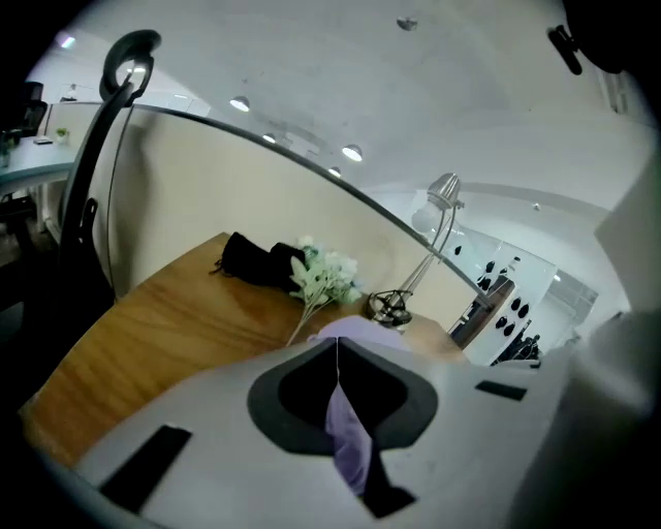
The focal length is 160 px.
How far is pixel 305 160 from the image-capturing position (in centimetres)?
37.8

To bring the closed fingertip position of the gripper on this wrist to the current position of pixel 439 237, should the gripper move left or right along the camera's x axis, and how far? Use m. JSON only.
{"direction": "right", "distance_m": 0.270}

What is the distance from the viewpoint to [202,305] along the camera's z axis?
185 mm

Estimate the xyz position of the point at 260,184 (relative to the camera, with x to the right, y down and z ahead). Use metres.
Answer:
(-0.194, -0.204, 0.363)

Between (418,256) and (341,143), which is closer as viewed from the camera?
(418,256)

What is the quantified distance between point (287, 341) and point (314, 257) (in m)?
0.18

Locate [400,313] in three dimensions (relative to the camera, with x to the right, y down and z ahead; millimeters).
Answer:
(184, 146, 403)

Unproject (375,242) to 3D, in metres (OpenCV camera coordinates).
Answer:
(0.129, -0.061, 0.477)

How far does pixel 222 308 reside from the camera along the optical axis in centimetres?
20.3

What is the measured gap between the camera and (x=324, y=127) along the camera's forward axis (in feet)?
11.30

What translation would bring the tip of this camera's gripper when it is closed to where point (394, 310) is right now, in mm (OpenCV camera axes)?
(162, 86, 305)

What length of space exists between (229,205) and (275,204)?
130 mm

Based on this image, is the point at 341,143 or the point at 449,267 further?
the point at 341,143

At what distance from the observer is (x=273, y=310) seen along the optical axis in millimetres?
261

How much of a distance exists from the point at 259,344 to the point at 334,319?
0.17 m

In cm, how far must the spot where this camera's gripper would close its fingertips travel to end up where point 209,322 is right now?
19.2

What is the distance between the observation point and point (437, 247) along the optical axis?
1.222 feet

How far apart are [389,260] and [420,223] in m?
0.25

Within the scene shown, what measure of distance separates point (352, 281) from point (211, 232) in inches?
16.73

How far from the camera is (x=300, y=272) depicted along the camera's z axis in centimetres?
28.7

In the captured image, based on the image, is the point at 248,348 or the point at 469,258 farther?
the point at 469,258

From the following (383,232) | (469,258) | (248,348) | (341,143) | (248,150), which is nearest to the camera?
(248,348)

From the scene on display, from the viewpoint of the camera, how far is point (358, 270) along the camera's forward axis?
1.649 feet

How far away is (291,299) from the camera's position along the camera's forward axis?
0.32 m

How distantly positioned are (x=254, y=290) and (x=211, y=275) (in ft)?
0.28

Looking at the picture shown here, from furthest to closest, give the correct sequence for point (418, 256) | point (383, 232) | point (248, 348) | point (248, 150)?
point (418, 256) → point (383, 232) → point (248, 150) → point (248, 348)

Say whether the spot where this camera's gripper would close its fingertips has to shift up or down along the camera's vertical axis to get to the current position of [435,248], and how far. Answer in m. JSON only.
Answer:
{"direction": "up", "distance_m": 0.089}
